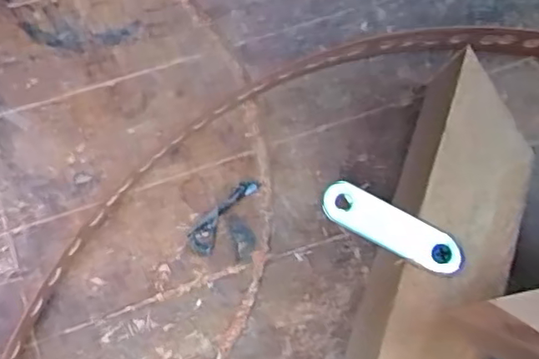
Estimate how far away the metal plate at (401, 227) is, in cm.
21.6
